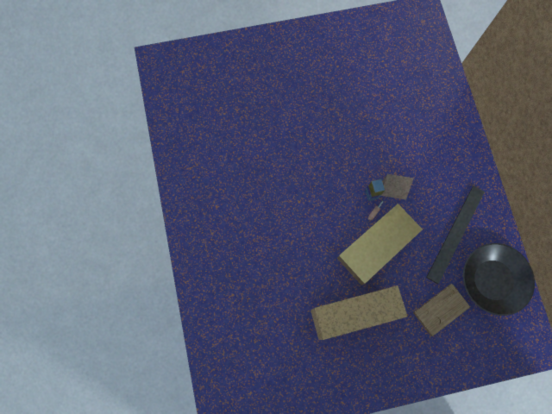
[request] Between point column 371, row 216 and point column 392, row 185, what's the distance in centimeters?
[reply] 7.9 cm
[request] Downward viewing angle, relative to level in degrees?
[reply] 76 degrees
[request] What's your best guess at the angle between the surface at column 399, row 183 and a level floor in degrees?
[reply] 54 degrees
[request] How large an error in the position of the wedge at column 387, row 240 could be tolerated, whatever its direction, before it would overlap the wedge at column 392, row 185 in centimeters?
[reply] 1.1 cm
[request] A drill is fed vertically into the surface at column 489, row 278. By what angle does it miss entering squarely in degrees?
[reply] 0 degrees
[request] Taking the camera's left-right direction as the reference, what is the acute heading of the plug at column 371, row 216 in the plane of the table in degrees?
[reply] 52 degrees
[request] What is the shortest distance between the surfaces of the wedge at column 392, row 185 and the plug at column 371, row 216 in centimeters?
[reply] 1.3 cm
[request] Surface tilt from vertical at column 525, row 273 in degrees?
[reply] 50 degrees
